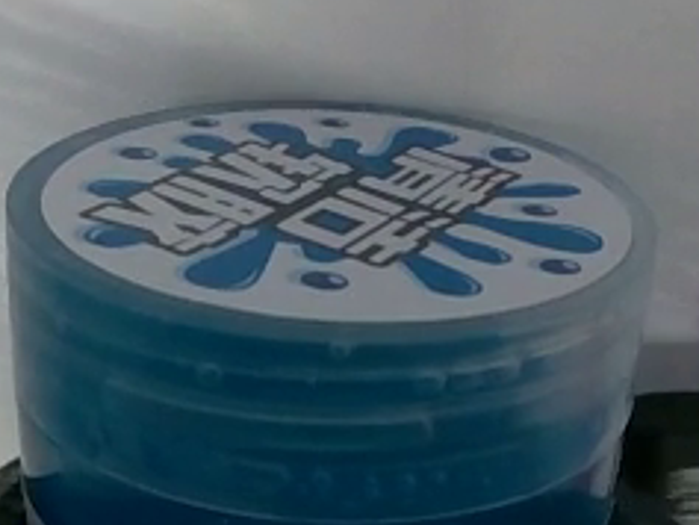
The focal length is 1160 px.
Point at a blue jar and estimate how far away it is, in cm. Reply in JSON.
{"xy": [328, 337], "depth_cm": 9.2}
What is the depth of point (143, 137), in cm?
12.9
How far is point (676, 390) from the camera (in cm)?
16.3
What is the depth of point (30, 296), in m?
0.10
